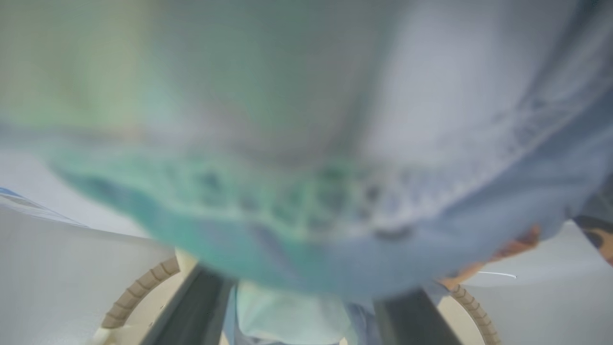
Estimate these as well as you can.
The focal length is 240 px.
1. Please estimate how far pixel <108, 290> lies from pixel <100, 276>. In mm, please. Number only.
19
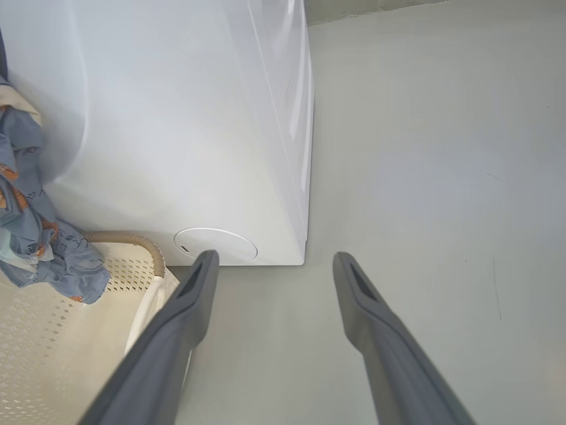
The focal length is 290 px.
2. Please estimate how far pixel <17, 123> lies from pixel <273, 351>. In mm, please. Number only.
334
